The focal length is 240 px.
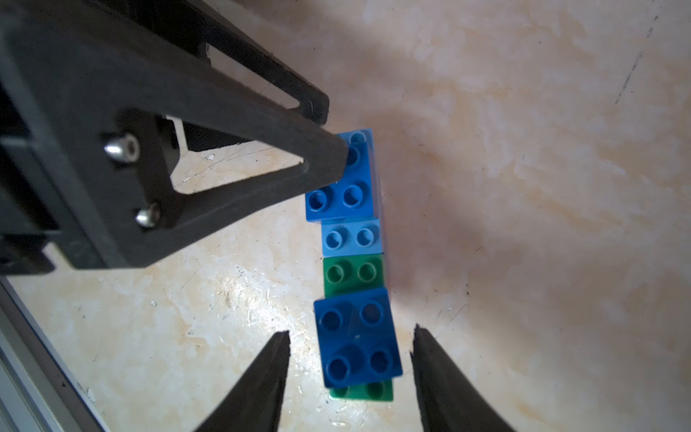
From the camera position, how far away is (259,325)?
21.1 cm

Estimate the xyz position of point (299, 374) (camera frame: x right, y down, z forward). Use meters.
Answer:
(-0.040, 0.124, 0.199)

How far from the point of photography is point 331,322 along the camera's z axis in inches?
3.78

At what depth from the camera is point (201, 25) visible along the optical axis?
105mm

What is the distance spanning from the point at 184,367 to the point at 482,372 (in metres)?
0.250

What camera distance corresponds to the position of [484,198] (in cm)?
18.9

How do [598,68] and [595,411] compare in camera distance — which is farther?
[598,68]

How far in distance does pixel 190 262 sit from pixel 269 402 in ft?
0.666

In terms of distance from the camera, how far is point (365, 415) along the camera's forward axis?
0.605 ft

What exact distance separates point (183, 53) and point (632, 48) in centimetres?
29.6

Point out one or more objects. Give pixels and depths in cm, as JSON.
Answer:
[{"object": "green brick", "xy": [353, 273], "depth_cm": 11.1}]

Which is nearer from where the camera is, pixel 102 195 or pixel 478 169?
pixel 102 195

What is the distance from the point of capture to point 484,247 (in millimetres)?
184

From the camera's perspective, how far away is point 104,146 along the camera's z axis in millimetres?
57

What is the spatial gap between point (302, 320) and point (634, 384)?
0.229 meters

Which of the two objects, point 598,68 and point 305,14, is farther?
point 305,14

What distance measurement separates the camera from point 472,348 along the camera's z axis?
0.177m

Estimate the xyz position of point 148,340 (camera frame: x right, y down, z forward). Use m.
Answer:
(-0.191, 0.114, 0.230)
